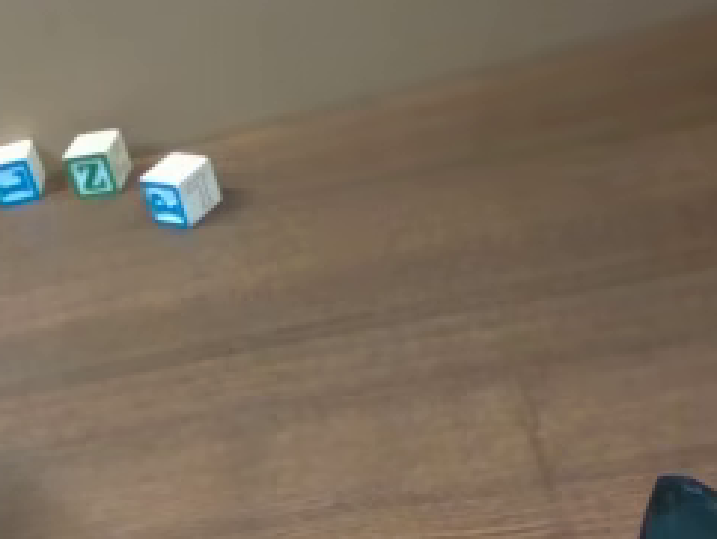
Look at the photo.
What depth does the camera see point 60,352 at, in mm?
454 millimetres
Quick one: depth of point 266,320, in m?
0.444 metres
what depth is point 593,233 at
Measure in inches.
17.8 inches
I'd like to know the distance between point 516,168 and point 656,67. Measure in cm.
12.8 centimetres
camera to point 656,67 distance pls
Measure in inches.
22.9 inches
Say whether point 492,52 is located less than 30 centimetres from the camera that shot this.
No
